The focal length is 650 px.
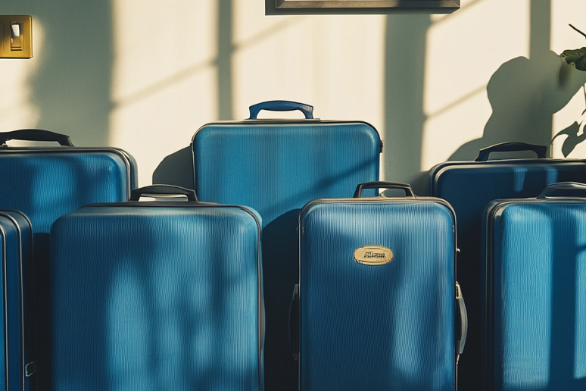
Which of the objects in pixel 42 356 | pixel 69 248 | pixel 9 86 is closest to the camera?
pixel 69 248

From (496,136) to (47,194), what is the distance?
4.43 feet

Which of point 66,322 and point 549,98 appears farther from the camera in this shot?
point 549,98

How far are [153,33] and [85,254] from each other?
879 mm

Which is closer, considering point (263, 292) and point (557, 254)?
point (557, 254)

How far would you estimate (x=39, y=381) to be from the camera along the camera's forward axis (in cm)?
167

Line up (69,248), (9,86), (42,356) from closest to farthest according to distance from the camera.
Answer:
(69,248), (42,356), (9,86)

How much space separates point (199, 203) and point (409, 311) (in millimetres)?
537

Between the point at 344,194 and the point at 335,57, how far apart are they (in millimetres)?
470

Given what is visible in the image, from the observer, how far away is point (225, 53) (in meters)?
2.02

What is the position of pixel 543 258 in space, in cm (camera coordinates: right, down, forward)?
(56, 14, 148)

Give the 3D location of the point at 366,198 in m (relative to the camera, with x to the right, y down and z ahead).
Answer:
(0.17, 0.01, 1.49)

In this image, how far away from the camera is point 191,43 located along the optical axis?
202cm

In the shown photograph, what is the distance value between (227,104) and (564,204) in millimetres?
1022

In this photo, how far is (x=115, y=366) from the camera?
1411 mm

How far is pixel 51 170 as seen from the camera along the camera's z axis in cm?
170

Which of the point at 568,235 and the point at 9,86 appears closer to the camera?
the point at 568,235

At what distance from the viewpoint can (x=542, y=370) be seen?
1492 mm

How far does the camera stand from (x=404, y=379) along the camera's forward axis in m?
1.46

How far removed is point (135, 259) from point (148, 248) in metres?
0.04

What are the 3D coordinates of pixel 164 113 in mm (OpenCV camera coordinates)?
(-405, -258, 2018)

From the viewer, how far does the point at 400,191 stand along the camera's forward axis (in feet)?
6.81

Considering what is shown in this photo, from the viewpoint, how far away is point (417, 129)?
2045 millimetres
